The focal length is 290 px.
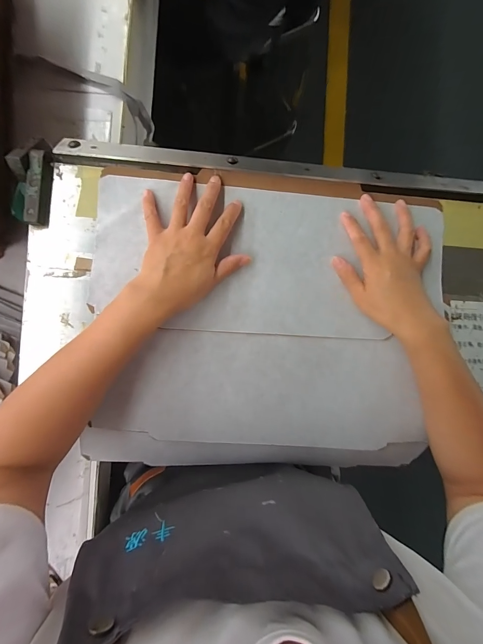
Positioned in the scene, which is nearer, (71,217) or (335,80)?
(71,217)

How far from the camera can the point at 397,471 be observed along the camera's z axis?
47.3 cm

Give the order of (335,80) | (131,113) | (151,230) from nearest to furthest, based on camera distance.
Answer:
(151,230)
(131,113)
(335,80)

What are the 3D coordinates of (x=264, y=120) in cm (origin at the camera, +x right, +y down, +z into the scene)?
(8.7, -75.8, 111.0)

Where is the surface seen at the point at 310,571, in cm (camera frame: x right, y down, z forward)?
(5.2, 18.6, 22.0)

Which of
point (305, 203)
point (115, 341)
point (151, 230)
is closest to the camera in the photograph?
point (115, 341)

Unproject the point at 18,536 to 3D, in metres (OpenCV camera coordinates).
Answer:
(-0.160, 0.154, 0.211)

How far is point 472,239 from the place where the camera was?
38.4cm

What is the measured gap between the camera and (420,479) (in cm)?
44.6

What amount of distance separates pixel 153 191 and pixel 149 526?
1.129ft

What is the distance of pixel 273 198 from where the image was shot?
366mm

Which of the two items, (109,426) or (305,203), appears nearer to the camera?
(109,426)

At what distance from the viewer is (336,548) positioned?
0.791ft

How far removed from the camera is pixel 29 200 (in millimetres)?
324

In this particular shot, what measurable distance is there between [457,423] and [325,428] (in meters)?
0.139

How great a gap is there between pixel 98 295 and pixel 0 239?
0.620 ft

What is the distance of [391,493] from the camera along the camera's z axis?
47.3 cm

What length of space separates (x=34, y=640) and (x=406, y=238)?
469mm

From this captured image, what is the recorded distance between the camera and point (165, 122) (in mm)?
842

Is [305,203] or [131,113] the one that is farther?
[131,113]

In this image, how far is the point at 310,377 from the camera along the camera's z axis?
35.6cm

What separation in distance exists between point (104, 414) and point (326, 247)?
329 millimetres

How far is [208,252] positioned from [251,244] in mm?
64
